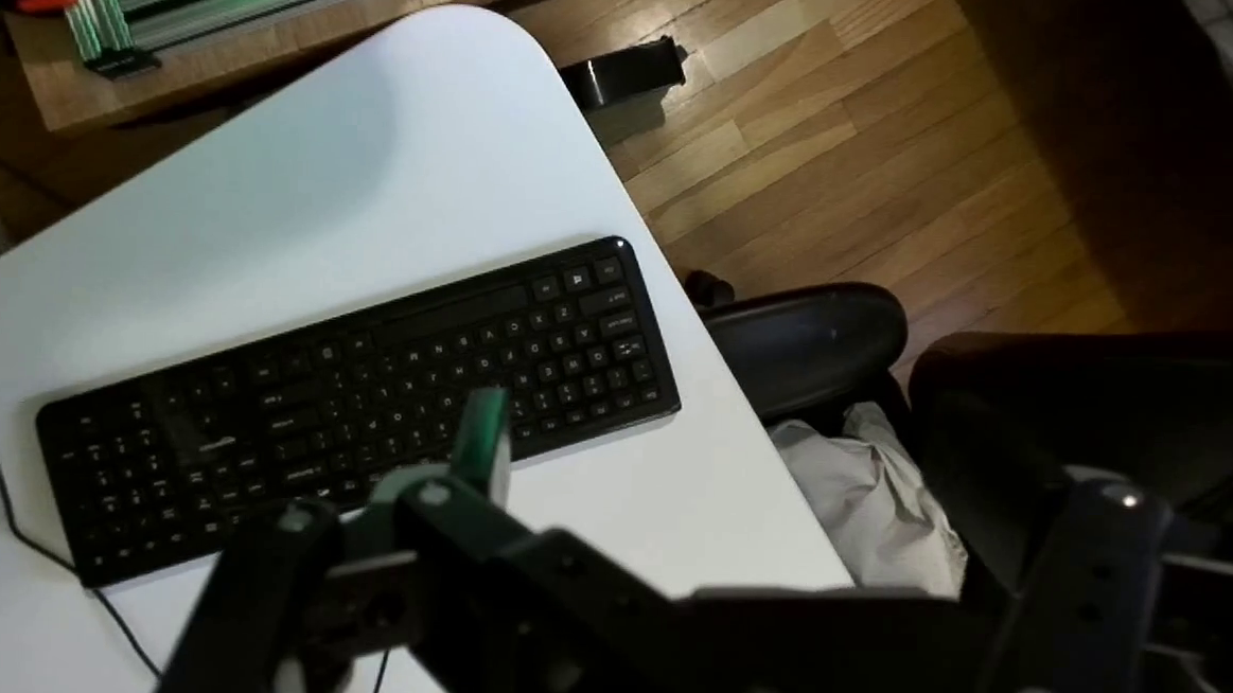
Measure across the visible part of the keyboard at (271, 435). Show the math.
True span ~ 45.3 cm
Opposite edges: (53, 502), (656, 318)
Apparent span = sqrt((656 - 53)**2 + (502 - 318)**2) = 630 px
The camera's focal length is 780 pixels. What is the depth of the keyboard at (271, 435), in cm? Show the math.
Distance = focal length * true span / apparent span = 780 * 45.3 / 630 = 56.1 cm
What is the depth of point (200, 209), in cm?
57.1
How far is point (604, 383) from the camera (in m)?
0.566
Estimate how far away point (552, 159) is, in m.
0.575
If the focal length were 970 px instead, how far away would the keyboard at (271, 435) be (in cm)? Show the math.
Distance = focal length * true span / apparent span = 970 * 45.3 / 630 = 69.7 cm
